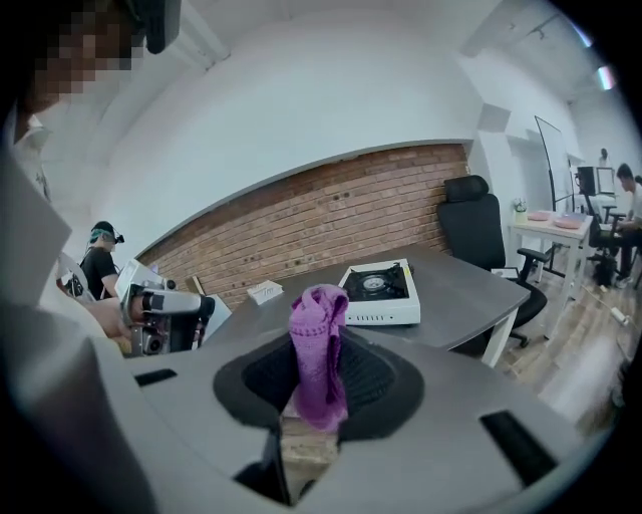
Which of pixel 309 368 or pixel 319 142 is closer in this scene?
pixel 309 368

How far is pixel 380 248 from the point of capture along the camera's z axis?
1022mm

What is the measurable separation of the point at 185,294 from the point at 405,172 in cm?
124.0

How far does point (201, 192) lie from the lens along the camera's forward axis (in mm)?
887

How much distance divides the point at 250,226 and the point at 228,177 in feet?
1.248

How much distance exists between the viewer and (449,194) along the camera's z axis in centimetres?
78.8

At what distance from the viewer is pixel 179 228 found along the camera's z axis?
41.43 inches

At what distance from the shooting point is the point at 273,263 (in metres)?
1.110

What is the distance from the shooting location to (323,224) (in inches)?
40.14

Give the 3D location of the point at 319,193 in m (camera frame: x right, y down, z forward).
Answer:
(0.003, -0.410, 0.976)

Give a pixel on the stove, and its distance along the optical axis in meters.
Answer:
(381, 291), 0.425 meters

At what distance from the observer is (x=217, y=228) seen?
108.5cm

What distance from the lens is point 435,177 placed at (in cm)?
87.2

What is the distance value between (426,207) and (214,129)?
164.3cm

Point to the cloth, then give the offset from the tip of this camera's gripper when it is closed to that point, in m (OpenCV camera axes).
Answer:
[318, 321], offset (0.007, -0.014, -0.024)

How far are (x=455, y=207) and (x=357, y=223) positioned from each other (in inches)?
27.46

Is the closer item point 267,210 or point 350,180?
point 350,180

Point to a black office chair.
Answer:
(471,235)

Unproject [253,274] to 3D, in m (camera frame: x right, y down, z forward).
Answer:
(-0.525, 0.165, 1.143)

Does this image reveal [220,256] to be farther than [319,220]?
Yes
